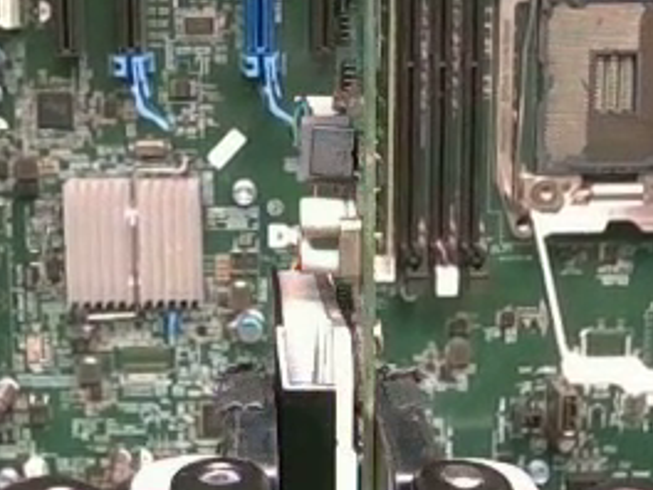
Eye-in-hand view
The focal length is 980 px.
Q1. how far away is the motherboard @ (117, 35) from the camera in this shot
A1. approx. 12.0 inches

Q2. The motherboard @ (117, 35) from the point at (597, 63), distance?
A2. approx. 6.2 inches

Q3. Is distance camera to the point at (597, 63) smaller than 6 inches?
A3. no

